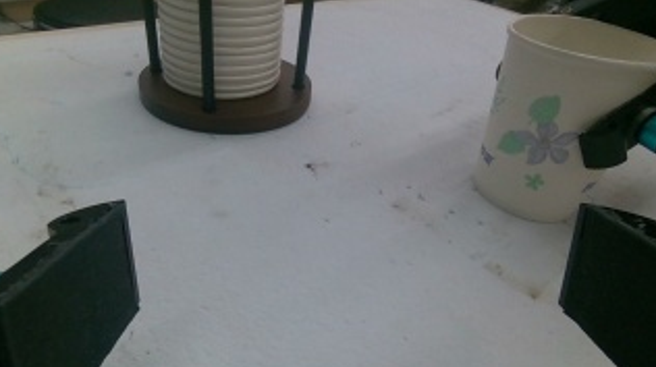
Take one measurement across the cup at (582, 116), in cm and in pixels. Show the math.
Real size ~ 9.7 cm
Edge pixels: (556, 221), (606, 24)
Size in pixels = sqrt((606 - 556)**2 + (221 - 24)**2) = 203 px
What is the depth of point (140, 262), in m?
0.164
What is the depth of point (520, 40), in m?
0.188
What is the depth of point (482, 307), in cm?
16.8
